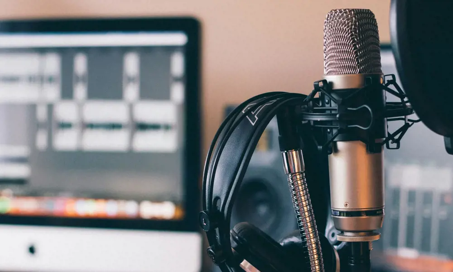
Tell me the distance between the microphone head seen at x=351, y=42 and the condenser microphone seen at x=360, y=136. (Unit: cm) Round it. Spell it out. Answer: Eight centimetres.
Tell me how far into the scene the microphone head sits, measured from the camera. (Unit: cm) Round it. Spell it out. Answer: Fifty-nine centimetres.
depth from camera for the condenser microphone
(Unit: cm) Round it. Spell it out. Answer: Fifty-six centimetres.
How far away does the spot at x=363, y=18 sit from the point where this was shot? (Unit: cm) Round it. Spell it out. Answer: Fifty-nine centimetres.
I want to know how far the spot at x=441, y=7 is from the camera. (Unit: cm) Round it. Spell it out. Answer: Fifty-two centimetres.
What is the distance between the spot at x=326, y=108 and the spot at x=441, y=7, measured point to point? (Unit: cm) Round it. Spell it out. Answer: Twelve centimetres.
